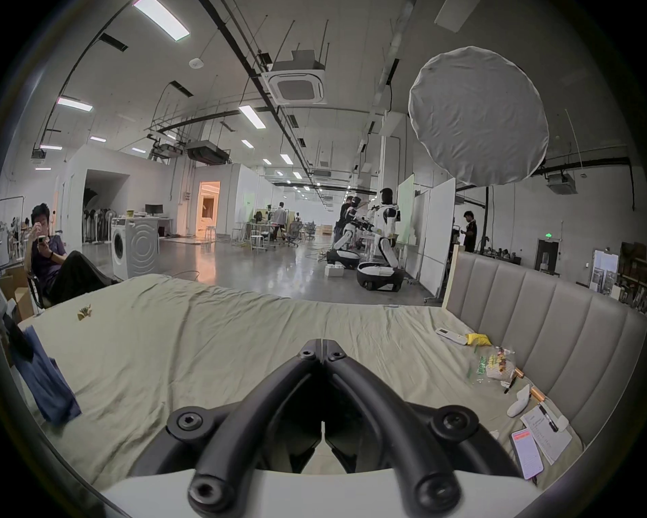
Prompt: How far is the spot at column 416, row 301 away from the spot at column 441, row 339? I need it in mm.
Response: 2037mm

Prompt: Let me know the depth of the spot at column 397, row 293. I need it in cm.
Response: 276.8cm

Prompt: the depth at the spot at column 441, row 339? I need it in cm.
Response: 65.0cm

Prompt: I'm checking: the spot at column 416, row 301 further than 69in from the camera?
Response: yes

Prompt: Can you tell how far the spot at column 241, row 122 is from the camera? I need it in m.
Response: 5.395m

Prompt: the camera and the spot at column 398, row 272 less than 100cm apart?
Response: no

